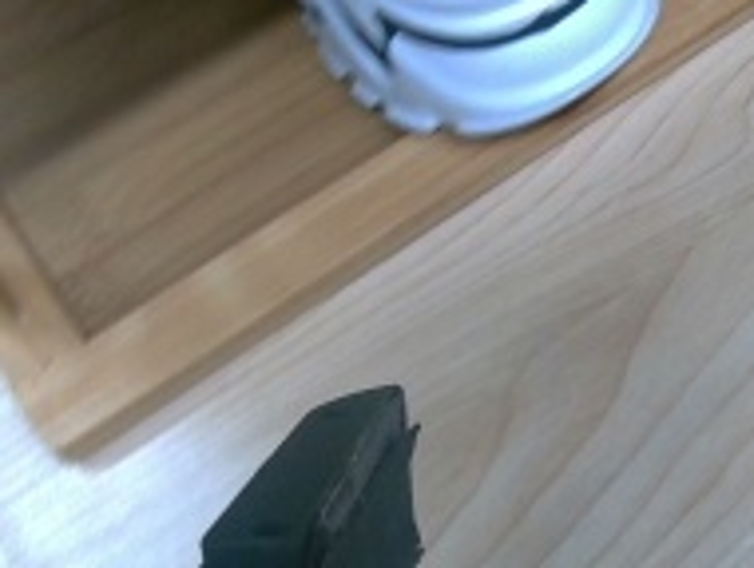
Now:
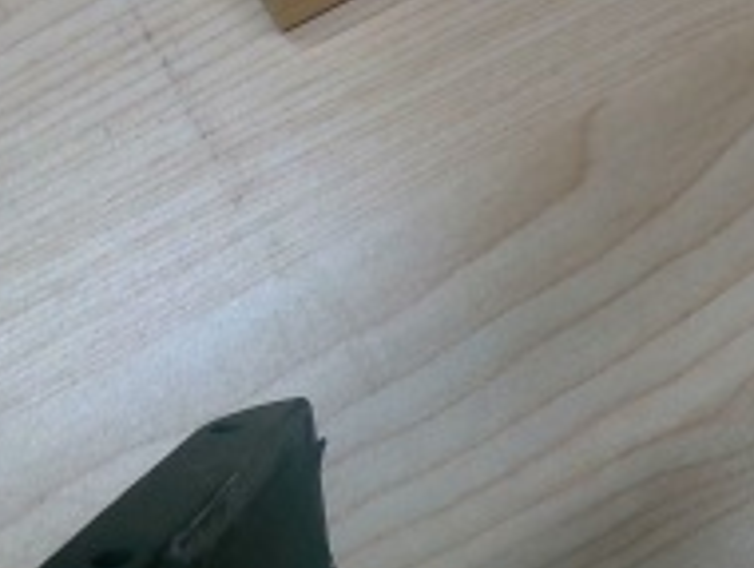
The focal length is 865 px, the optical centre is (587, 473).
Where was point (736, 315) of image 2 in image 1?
out of view
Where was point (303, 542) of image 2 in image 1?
on the gripper
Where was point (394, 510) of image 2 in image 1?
out of view
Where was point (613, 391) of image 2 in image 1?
out of view
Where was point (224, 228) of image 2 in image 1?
out of view
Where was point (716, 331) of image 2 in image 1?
out of view
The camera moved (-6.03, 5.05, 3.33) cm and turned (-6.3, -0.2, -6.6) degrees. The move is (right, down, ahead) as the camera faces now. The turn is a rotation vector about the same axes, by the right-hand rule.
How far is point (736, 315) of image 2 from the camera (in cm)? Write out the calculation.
Match in image 1: out of view, so can't triangulate
Depth ≈ 16.9 cm
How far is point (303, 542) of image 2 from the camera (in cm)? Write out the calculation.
Match in image 1: it moves with the camera, so can't triangulate
Depth ≈ 10.1 cm
